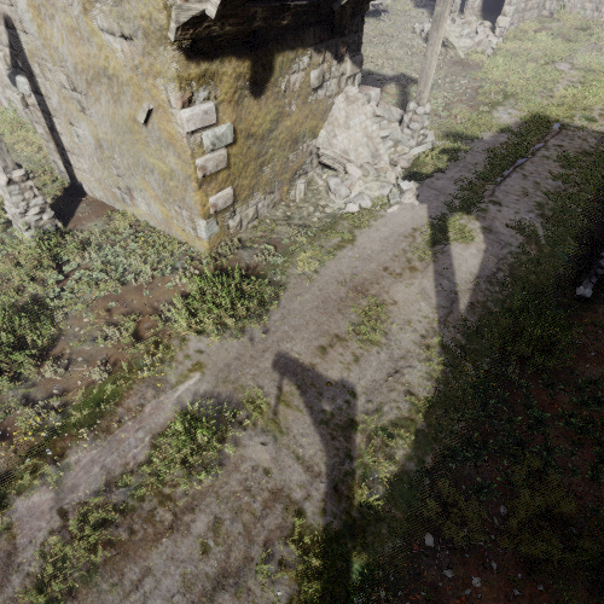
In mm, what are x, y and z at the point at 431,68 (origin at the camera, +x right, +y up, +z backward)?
(3523, 6282, -10421)

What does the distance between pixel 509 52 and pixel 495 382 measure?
57.2ft

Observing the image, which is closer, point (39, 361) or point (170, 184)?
point (39, 361)

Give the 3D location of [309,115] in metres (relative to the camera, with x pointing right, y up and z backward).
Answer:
(0.22, 4.51, -9.49)

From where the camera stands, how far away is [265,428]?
589cm

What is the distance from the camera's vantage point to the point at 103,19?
655cm

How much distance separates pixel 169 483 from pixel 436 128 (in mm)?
12691

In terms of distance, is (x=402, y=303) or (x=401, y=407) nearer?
(x=401, y=407)

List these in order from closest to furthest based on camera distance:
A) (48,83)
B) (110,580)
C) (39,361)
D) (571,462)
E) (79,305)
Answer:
(110,580), (571,462), (39,361), (79,305), (48,83)

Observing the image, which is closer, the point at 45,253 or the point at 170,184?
the point at 170,184

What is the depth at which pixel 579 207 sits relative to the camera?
9.63 metres

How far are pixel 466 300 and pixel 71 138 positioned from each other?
9.68 meters

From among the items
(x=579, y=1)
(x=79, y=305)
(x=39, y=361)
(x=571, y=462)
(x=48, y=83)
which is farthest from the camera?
(x=579, y=1)

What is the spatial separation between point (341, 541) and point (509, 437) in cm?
304

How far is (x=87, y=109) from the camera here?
836 centimetres

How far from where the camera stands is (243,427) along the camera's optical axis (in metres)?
5.91

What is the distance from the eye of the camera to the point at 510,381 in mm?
6467

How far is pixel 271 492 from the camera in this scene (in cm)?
524

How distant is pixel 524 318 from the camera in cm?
740

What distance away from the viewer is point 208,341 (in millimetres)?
7073

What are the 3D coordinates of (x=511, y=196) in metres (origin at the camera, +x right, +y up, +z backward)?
(5.50, 2.75, -9.93)

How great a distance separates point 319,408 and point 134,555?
3.03m

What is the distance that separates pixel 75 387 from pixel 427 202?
862 centimetres
